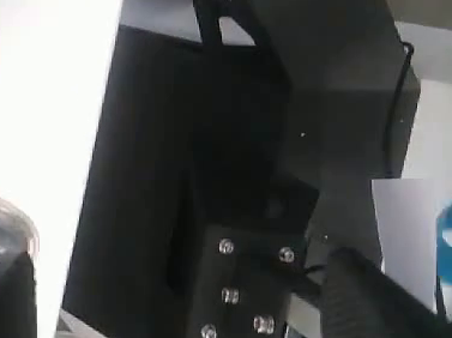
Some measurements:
- forward distance from the gripper tips along the tool axis to the screwed black plate at (247, 293): 18 cm
- finger alignment to the screwed black plate at (247, 293): Right by 4 cm, then down by 13 cm
